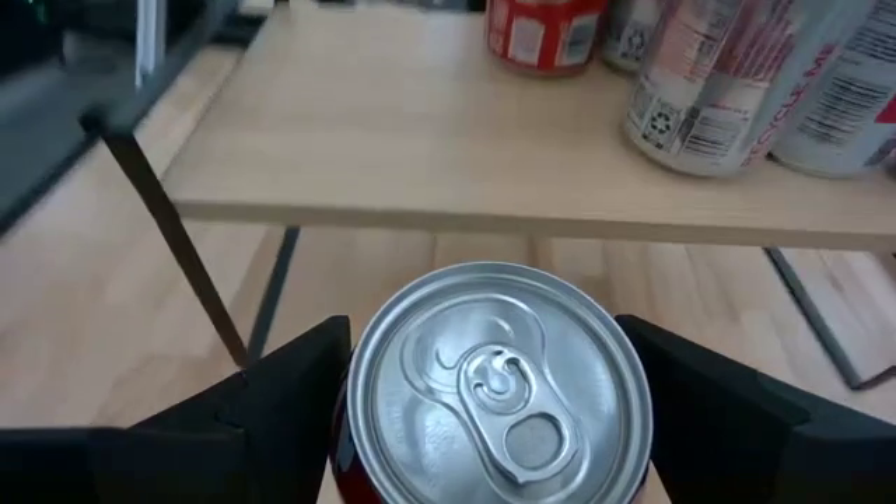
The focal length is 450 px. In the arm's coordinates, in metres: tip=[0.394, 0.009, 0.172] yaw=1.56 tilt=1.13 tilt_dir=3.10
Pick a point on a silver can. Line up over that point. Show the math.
Silver can: pixel (630, 23)
Where the gripper would land: (489, 330)
Error right in the picture ≈ 0.094 m
Error up in the picture ≈ 0.206 m
Picture right, in the arm's axes = (cos(yaw), sin(yaw)) = (cos(1.56), sin(1.56)) = (0.011, 1.000)
Picture up, in the arm's axes = (-sin(yaw), cos(yaw)) = (-1.000, 0.011)
Move = error right * picture right + error up * picture up = 0.094 * (0.011, 1.000) + 0.206 * (-1.000, 0.011) = (-0.205, 0.096) m
New position = tip + move = (0.394, 0.009) + (-0.205, 0.096) = (0.189, 0.105) m
Length of the move = sqrt((-0.205)^2 + 0.096^2) = 0.226 m
Lined up already (within 0.02 m)? 0.226 >= 0.02, so no
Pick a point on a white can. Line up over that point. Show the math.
White can: pixel (832, 144)
Where the gripper would land: (489, 330)
Error right in the picture ≈ 0.157 m
Error up in the picture ≈ 0.105 m
Picture right, in the arm's axes = (cos(yaw), sin(yaw)) = (cos(1.56), sin(1.56)) = (0.011, 1.000)
Picture up, in the arm's axes = (-sin(yaw), cos(yaw)) = (-1.000, 0.011)
Move = error right * picture right + error up * picture up = 0.157 * (0.011, 1.000) + 0.105 * (-1.000, 0.011) = (-0.103, 0.158) m
New position = tip + move = (0.394, 0.009) + (-0.103, 0.158) = (0.291, 0.167) m
Length of the move = sqrt((-0.103)^2 + 0.158^2) = 0.189 m
Lined up already (within 0.02 m)? 0.189 >= 0.02, so no
